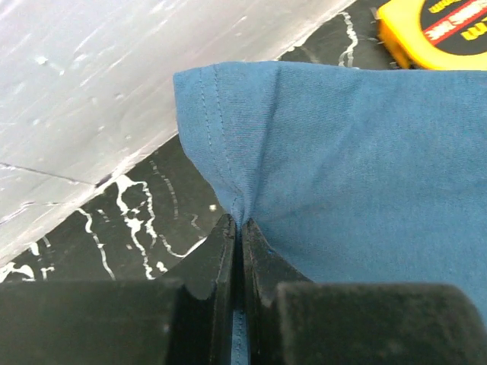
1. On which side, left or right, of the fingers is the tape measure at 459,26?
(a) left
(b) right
(b)
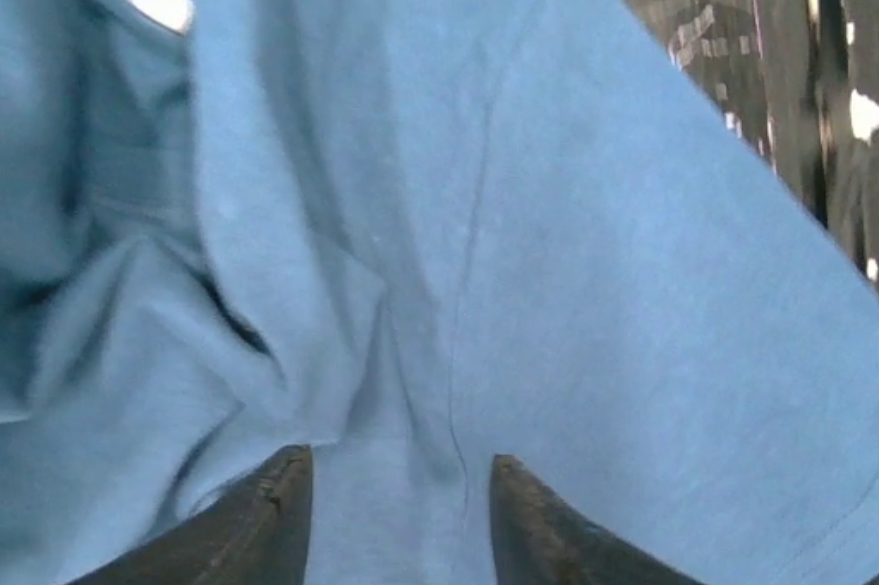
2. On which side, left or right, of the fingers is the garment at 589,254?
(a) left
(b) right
(b)
